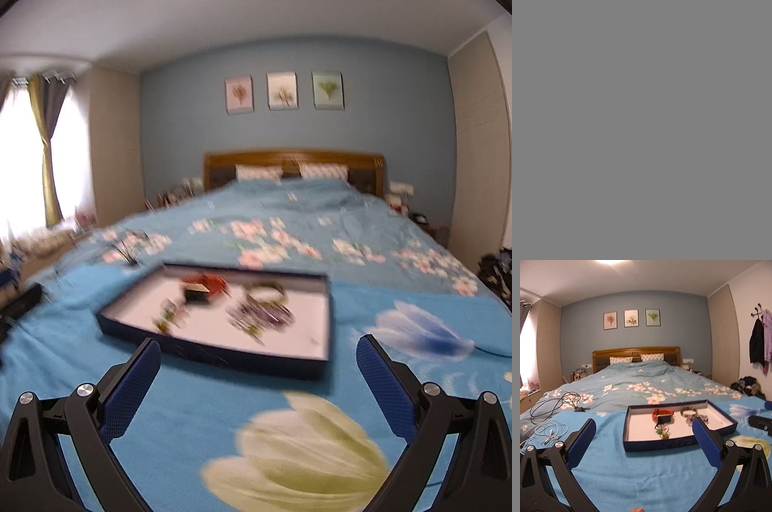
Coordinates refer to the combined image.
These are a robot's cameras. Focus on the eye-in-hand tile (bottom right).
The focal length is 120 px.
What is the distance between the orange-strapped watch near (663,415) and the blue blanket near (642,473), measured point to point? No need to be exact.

Going straight from the orange-strapped watch near (663,415) to the blue blanket near (642,473) covers 0.2 m.

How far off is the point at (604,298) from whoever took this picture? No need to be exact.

The estimated depth of the point at (604,298) from the camera is 2.0 m.

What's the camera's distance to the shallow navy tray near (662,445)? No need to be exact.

Measured from the camera, the shallow navy tray near (662,445) is 0.2 m away.

